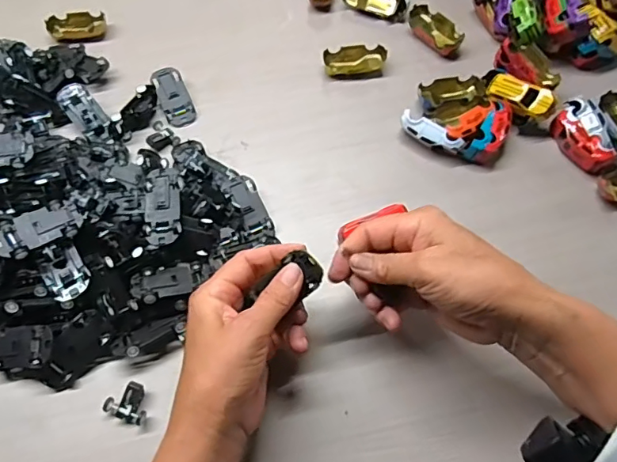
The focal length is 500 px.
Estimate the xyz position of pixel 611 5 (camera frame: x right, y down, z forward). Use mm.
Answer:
(305, -228, 528)

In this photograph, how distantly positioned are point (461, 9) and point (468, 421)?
0.44 metres

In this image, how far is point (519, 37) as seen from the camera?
1.662 ft

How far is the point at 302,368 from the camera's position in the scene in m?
0.39

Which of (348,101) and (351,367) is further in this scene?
(348,101)

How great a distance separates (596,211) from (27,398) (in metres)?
0.49

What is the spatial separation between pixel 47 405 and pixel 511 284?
33.5 centimetres

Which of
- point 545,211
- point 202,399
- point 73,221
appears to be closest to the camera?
point 202,399

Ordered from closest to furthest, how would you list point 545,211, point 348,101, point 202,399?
1. point 202,399
2. point 545,211
3. point 348,101

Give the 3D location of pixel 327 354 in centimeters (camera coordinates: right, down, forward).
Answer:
(1.5, 9.6, 39.5)

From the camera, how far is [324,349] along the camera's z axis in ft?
1.30

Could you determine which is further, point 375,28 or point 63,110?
point 375,28

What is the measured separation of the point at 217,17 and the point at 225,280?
0.37m

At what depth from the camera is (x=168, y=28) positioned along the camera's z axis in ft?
1.83

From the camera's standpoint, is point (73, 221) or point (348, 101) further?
point (348, 101)

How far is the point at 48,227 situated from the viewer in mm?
376

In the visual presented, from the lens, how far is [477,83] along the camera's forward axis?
512 millimetres

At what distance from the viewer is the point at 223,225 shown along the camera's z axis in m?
0.43

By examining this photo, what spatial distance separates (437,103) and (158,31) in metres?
0.31

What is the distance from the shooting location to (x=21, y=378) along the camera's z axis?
1.241ft

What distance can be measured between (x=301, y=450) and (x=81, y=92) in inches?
15.17

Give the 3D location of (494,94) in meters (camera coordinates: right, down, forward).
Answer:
(0.177, -0.131, 0.494)

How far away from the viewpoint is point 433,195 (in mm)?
473
